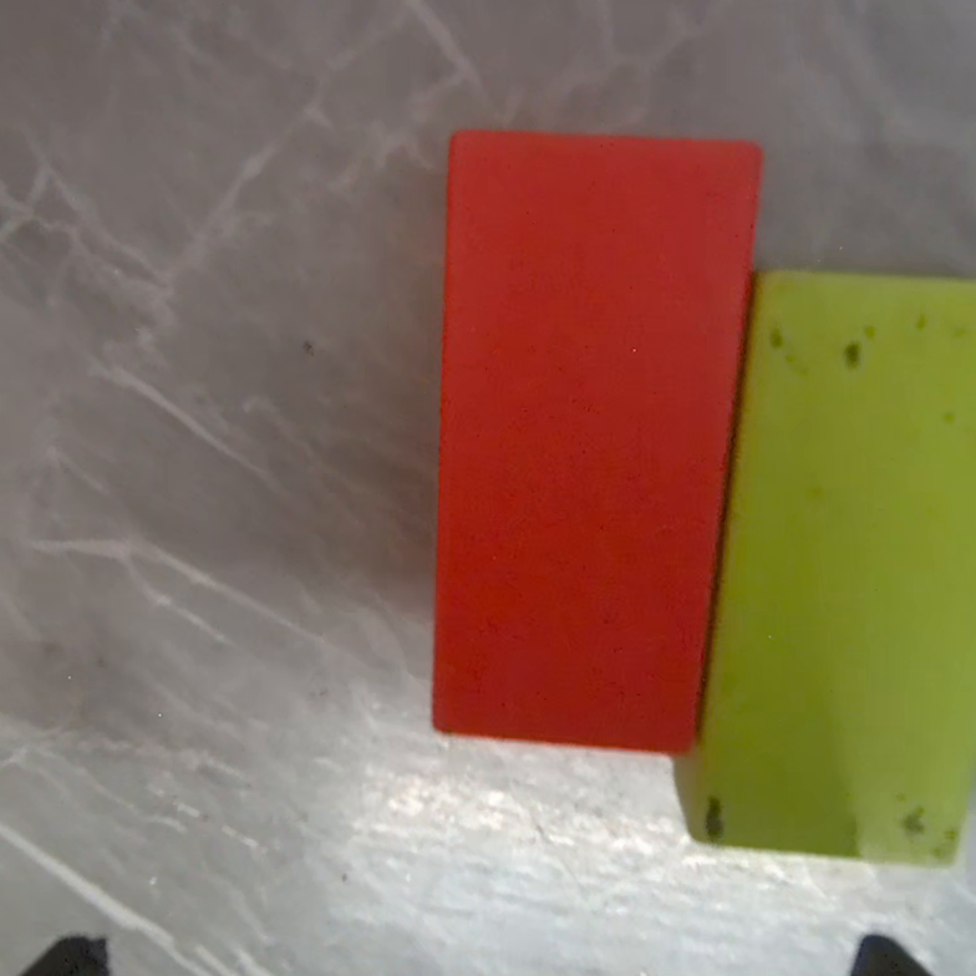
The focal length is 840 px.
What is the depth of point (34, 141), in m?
0.097
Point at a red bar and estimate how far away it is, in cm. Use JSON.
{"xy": [601, 234], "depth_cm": 8.0}
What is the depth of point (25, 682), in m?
0.115
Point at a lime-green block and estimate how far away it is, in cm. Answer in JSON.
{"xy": [900, 385], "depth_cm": 8.2}
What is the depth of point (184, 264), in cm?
9.9
